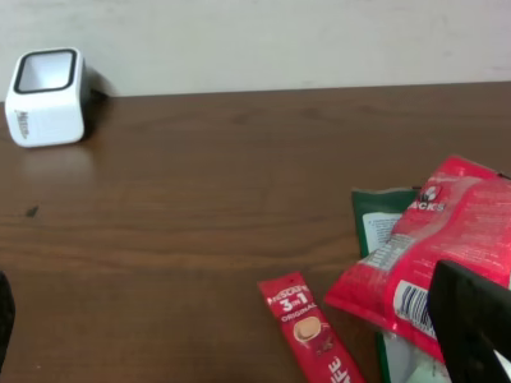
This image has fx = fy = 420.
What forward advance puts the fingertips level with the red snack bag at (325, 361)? Approximately 9.7 centimetres.
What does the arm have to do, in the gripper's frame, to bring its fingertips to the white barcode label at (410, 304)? 11.0 centimetres to the right, 10.2 centimetres down, 10.2 centimetres forward.
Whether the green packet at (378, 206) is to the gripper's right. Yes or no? Yes.
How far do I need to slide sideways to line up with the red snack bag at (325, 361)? 6.5 centimetres to the right.
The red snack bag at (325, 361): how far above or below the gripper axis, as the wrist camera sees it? 14.1 centimetres down.
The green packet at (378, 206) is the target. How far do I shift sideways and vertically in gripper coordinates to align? 14.7 centimetres to the right, 12.7 centimetres down.
